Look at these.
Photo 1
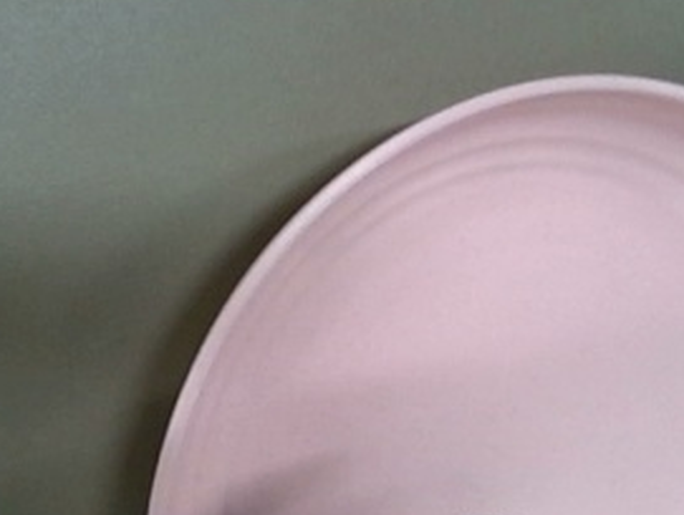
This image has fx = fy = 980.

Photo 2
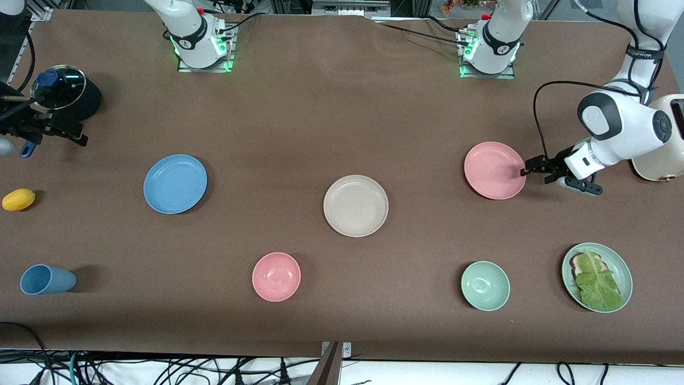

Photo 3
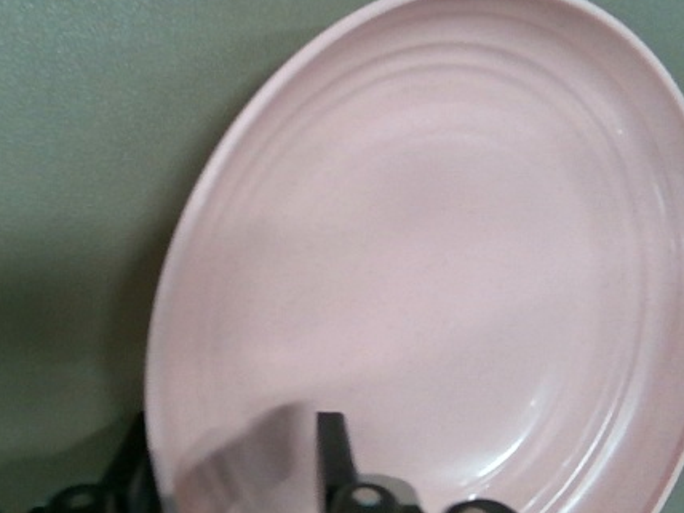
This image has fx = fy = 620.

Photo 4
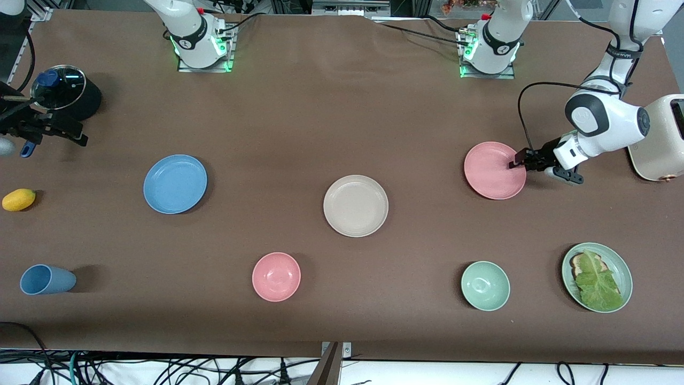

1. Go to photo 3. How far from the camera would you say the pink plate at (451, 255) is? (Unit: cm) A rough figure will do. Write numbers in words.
Nineteen centimetres
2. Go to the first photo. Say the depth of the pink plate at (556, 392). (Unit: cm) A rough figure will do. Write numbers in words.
Twenty-five centimetres
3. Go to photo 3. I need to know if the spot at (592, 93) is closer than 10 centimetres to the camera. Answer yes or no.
No
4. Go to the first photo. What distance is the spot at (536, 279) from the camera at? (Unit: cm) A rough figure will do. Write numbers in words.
Twenty-four centimetres
